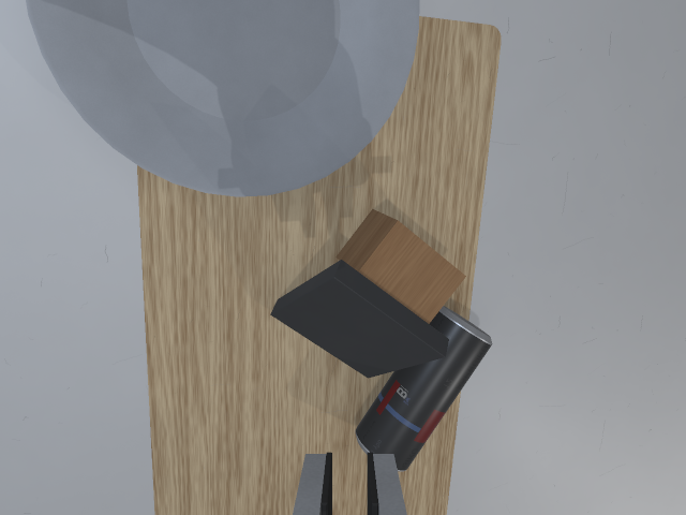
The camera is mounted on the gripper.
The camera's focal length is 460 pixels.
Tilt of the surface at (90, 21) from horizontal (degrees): 24
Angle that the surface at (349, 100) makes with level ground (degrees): 24
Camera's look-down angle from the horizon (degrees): 71
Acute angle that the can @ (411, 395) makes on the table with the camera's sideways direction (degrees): 57
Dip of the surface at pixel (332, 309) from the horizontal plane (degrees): 48
